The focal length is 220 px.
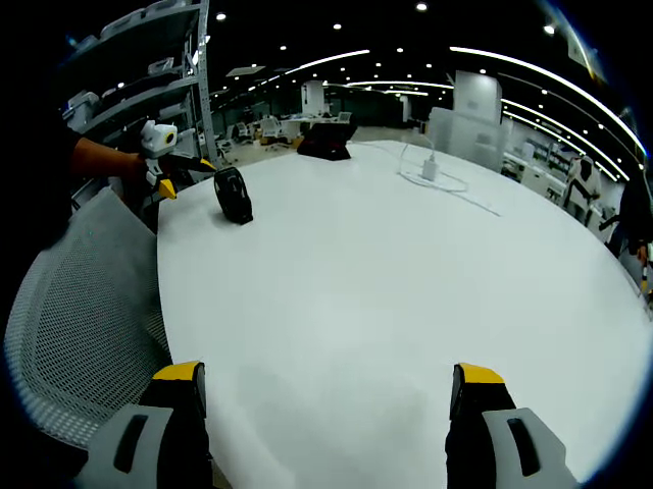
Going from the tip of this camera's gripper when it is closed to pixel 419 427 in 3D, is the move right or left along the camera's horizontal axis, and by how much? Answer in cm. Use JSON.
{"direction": "right", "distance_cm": 6.3}

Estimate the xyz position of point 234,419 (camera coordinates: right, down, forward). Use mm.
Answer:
(-71, 120, 118)

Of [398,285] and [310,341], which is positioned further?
[398,285]

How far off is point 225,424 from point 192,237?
0.302 metres

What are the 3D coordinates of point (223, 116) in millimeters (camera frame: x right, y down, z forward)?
(-2649, -3619, 4115)

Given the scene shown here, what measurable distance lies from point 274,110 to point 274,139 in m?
1.497

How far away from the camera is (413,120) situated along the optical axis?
4.302 metres

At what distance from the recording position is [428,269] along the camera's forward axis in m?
0.243

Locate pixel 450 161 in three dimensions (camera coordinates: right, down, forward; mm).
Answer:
(479, -387, 691)

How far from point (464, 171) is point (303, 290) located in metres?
0.711

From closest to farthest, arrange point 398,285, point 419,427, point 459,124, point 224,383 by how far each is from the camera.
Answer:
point 419,427
point 224,383
point 398,285
point 459,124

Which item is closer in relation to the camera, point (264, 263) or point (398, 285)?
point (398, 285)

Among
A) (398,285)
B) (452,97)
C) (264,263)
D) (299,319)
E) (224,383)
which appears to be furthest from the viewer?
(452,97)

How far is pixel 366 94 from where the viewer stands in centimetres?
419.9

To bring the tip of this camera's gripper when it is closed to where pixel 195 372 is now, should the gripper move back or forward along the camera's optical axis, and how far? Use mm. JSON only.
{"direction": "back", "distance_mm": 39}

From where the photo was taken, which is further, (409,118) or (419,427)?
(409,118)

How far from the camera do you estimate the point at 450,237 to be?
11.56 inches

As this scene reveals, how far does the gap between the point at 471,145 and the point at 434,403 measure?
1259 mm

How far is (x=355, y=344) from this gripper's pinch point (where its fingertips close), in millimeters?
53

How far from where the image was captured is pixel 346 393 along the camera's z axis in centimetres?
14.0

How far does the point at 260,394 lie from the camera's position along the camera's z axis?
0.452 ft

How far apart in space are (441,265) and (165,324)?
0.334 metres

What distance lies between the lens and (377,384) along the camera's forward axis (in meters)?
0.145

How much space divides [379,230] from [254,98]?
5.899 meters

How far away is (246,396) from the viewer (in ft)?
0.443

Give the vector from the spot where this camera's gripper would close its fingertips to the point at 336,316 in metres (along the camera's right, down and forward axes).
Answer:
(0.003, -0.009, 0.072)

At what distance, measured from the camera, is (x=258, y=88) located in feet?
13.083
